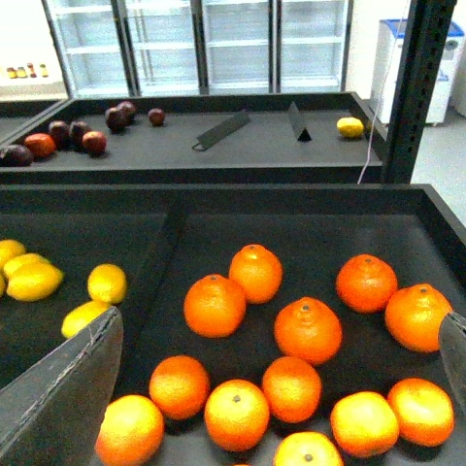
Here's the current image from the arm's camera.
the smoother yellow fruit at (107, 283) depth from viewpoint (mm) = 658
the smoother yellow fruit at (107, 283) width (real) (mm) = 65
